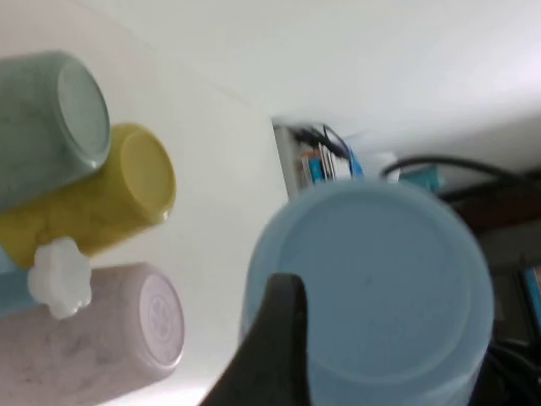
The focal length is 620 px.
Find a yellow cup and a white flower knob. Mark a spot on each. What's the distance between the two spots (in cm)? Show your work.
Yellow cup: pixel (93, 200), depth ≈ 32.2 cm
White flower knob: pixel (60, 277), depth ≈ 26.0 cm
Offset across the image ≈ 2.8 cm
Depth offset = 32.2 − 26.0 = 6.2 cm
Total distance = √(offset across the image² + depth offset²) = √(2.8² + 6.2²) = 6.8 cm
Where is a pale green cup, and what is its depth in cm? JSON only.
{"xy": [1, 136], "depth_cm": 27.4}
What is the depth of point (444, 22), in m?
0.804
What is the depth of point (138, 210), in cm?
32.6
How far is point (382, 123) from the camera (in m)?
1.226
